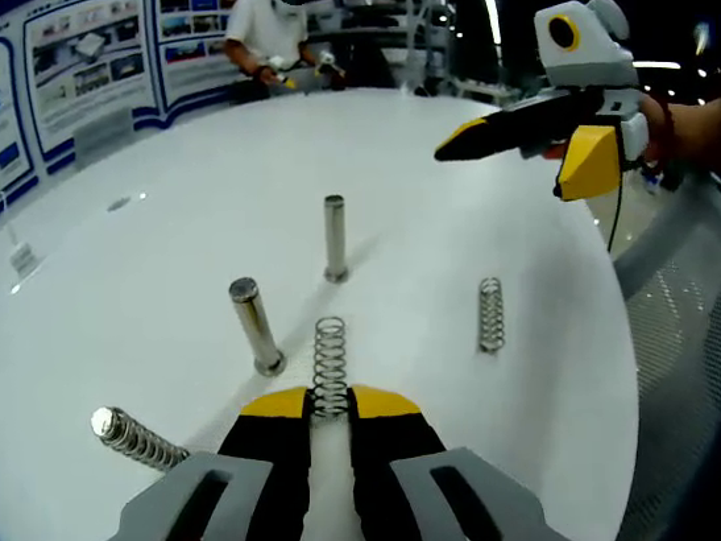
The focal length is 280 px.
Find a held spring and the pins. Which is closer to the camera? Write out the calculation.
Held spring: at (327, 362), depth ≈ 14.1 cm
Pins: at (252, 325), depth ≈ 11.2 cm
Comparison: 11.2 < 14.1
Answer: pins
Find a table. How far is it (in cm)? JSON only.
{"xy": [276, 151], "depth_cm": 43.2}
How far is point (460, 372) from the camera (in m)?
0.127
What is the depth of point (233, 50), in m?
1.043
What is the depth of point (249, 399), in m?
0.125
